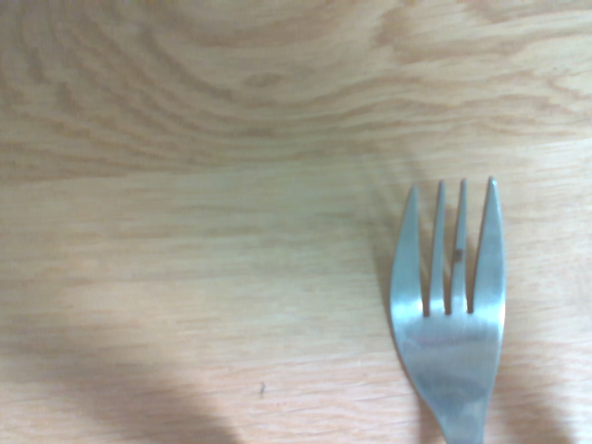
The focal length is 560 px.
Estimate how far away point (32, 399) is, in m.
0.144
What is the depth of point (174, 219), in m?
0.142
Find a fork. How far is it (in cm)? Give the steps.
Position in the image: (449, 342)
Opposite edges: (390, 310), (504, 310)
Size in the image = 504 - 390 = 114 px
True size ≈ 2.8 cm
Depth = focal length · true size / size in the image = 560 · 2.8 / 114 = 13.8 cm
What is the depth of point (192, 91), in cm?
14.0
